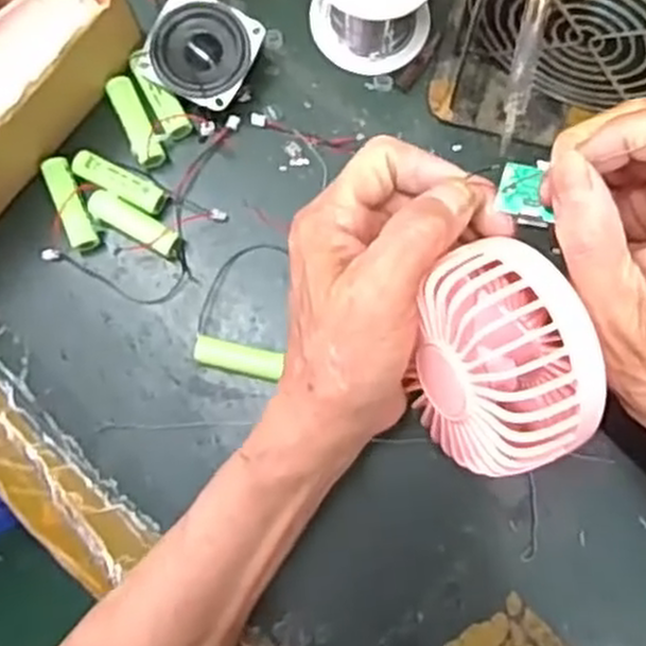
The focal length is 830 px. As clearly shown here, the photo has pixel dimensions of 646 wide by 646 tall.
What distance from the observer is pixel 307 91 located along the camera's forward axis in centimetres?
45.1

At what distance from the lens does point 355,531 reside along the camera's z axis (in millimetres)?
415

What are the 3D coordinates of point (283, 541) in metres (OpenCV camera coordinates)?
(-0.016, 0.090, 0.343)

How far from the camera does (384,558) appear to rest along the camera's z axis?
411mm

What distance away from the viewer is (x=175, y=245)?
0.43 m

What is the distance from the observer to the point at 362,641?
1.327 ft

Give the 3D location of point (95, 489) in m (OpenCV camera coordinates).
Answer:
(-0.112, 0.082, 0.420)

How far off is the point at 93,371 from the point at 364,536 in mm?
160

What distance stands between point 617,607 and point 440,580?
0.09 metres

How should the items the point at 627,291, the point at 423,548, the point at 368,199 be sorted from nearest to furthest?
the point at 627,291 < the point at 368,199 < the point at 423,548

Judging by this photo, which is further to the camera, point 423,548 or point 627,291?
point 423,548

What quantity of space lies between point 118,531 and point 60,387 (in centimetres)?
7.8

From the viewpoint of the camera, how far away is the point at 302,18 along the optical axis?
0.46 meters

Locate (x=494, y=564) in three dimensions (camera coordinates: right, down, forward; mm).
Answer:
(85, 119, 406)

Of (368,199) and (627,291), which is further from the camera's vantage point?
(368,199)

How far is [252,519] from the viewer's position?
0.33 metres

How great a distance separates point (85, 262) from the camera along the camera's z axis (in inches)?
17.17

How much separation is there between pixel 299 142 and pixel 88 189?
0.11m

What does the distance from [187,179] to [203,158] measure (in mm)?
15

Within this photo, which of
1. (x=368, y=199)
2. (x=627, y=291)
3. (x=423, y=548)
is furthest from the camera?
(x=423, y=548)

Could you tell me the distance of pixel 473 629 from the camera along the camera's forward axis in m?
0.40
